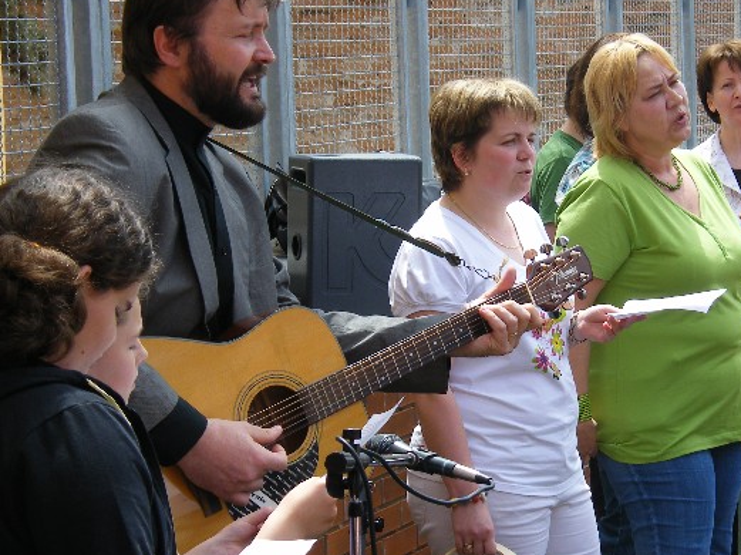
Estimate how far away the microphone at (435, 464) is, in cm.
306.2
